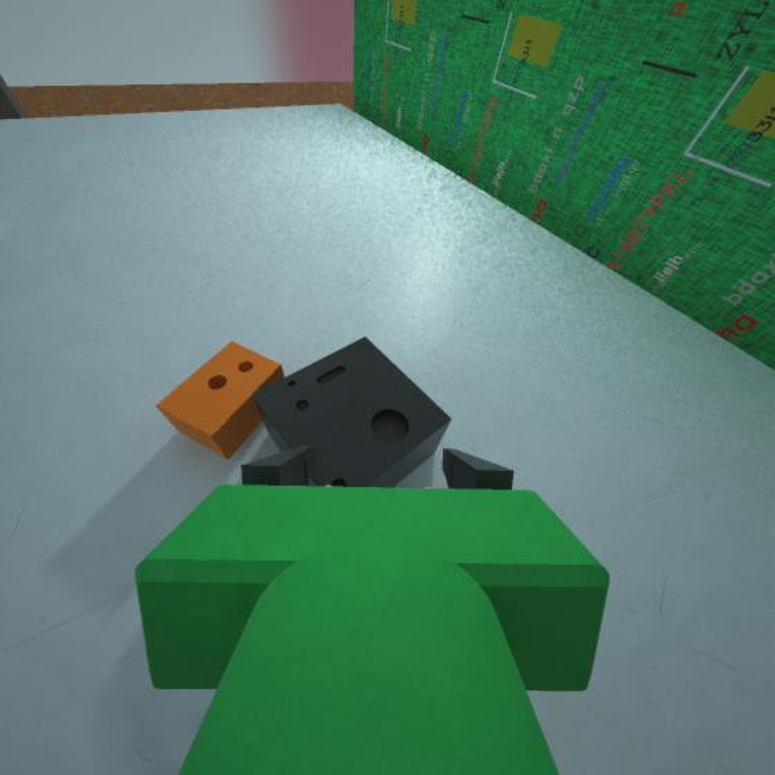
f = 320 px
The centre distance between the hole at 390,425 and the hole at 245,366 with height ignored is 12.5 cm.
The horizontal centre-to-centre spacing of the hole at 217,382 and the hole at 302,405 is 7.5 cm.
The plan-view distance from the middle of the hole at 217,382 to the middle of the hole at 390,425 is 13.4 cm.
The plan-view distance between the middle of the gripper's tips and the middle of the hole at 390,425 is 3.4 cm.
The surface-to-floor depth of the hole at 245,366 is 0.7 cm.
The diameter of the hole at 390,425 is 2.5 cm.
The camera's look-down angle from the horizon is 53 deg.
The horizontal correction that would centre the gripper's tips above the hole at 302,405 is 6.7 cm.
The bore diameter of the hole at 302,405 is 0.9 cm.
